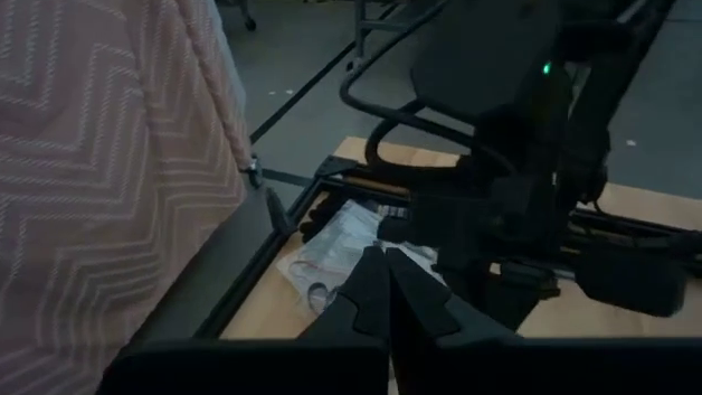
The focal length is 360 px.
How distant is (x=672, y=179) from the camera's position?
1803mm

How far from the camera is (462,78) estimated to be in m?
0.173

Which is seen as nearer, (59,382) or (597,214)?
(597,214)

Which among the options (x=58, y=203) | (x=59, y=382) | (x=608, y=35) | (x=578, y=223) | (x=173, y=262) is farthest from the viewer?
(x=173, y=262)

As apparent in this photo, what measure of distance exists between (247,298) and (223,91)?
34.28 inches

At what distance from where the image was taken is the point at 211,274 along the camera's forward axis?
1336 millimetres

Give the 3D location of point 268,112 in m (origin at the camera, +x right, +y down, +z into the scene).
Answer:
(-0.542, -0.560, 2.399)

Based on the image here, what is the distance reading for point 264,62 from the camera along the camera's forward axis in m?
3.086

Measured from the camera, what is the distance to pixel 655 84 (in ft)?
8.598

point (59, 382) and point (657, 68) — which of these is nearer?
point (59, 382)

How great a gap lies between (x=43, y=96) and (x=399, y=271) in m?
0.961

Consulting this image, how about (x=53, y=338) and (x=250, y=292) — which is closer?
(x=250, y=292)

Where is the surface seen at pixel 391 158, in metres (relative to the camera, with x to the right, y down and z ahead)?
(0.079, -0.075, 0.700)

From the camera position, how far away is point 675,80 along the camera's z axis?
105.17 inches

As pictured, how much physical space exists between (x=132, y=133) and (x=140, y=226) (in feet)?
0.869

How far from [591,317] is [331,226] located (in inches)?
13.96

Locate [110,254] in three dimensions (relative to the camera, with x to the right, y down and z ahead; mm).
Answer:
(-643, 152, 963)

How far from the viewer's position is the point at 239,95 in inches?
51.79

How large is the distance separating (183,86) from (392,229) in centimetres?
97.6

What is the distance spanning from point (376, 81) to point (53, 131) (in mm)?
2204

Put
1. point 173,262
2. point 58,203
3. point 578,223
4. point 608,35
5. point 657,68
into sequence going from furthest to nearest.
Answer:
point 657,68
point 173,262
point 58,203
point 578,223
point 608,35

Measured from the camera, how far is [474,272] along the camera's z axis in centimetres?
22.4

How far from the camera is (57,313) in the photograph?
34.51 inches
